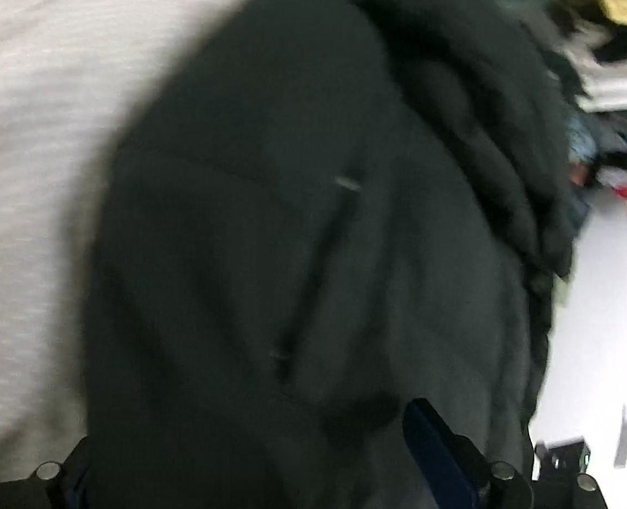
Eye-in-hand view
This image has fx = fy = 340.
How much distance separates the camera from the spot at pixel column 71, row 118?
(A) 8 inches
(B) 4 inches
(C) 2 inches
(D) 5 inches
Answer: (B)
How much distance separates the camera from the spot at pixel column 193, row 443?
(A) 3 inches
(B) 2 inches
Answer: (A)
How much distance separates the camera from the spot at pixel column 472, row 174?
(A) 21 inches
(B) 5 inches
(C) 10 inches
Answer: (C)
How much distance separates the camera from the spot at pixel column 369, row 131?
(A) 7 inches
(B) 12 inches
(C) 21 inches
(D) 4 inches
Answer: (A)
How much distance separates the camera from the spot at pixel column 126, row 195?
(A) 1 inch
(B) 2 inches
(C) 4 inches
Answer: (C)
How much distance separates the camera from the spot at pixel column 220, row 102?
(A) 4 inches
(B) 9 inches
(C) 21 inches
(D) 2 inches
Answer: (A)
